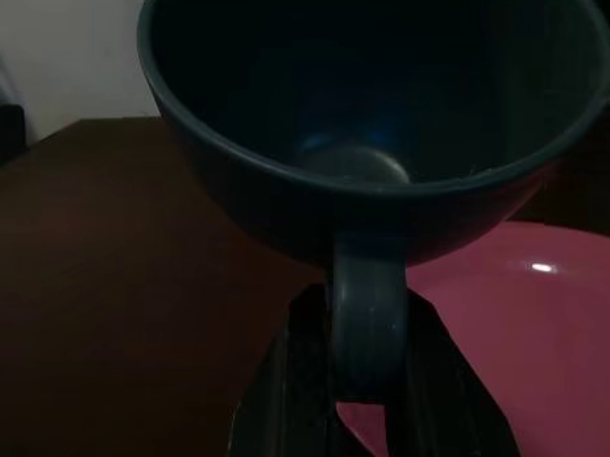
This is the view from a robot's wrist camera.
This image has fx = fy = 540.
Give the depth of the spot at (370, 368) relative to the camera. Answer in centimeters.
7.9 centimeters.

Check which of the spot at (274, 402) and the spot at (297, 121) is farther from the camera.
My answer is the spot at (297, 121).

When you look at this picture and think about how far things are from the camera, which would you say is nearer, the spot at (423, 437) or the spot at (514, 21)?
Looks like the spot at (423, 437).

Guess how far the spot at (276, 430) is from the lens. Answer in centimeters.
6.7 centimeters, roughly.

From the camera, how far is the spot at (320, 426) in centimeters?
Around 6.8 centimeters.

Roughly how far is the spot at (276, 430) from the spot at (370, 368) in the actual scene in centimeters?
About 1.8 centimeters.

